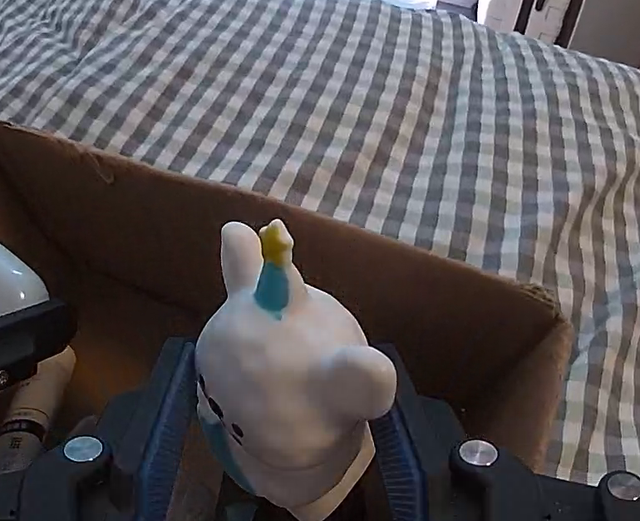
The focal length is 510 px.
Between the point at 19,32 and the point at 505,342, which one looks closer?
the point at 505,342

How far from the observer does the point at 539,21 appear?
4.805 feet

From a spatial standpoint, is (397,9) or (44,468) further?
(397,9)

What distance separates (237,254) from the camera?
111 millimetres

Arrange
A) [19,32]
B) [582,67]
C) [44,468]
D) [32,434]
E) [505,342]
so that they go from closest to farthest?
[44,468] < [505,342] < [32,434] < [582,67] < [19,32]

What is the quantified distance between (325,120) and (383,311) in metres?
0.185

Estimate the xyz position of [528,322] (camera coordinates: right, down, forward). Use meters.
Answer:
(0.054, 0.017, 0.125)

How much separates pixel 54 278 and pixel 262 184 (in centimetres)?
12.2

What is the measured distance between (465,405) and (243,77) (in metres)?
0.253

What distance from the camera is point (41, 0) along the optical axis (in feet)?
1.352

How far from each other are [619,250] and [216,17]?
33.2cm

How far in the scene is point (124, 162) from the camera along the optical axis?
14.7cm

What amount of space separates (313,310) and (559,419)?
158 millimetres

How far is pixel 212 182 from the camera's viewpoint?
0.140 metres

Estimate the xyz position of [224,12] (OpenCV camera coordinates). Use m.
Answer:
(-0.075, -0.198, 0.372)

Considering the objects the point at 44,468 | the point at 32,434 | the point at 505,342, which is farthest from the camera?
the point at 32,434

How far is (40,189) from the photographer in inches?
7.05

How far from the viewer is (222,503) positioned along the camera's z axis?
16.1 cm

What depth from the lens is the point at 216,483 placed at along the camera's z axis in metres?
0.164

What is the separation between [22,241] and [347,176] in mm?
176

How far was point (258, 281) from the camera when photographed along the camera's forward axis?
0.336 ft

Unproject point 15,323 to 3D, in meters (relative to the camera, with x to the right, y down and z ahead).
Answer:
(-0.083, 0.019, 0.123)

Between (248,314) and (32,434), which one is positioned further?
(32,434)
